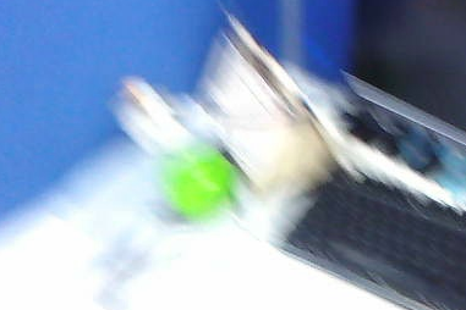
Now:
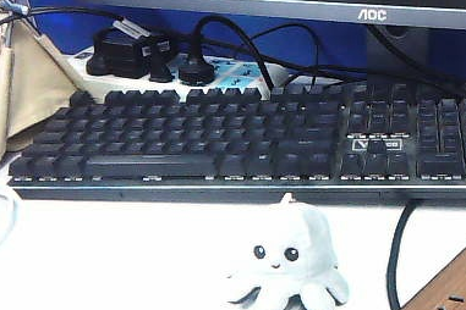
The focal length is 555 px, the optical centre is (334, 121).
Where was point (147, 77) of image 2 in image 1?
[381, 149]
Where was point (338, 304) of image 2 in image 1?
out of view
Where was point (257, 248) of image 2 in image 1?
out of view
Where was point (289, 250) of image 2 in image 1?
out of view
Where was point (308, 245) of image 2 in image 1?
out of view
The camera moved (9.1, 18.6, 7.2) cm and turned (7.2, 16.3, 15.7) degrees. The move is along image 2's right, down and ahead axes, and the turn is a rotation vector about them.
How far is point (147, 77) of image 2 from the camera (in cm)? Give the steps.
Match in image 1: (381, 149)
Lens distortion: small
With the camera's turn undone = (381, 149) rotated by (-7.2, -16.3, -15.7) degrees = (239, 228)
Disparity in y = 228 - 77 = 151 px
Pixels from centre = 228 - 121 = 107 px
Depth = (focal length * move down - pixels from centre * move ahead) / disparity = (555 * 18.6 - 107 * 7.2) / 151 = (10323 - 770.4) / 151 = 9552.6 / 151 = 63.3 cm
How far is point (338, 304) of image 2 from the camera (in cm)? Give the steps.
Match in image 1: out of view, so can't triangulate
Depth by eye ~ 36.9 cm
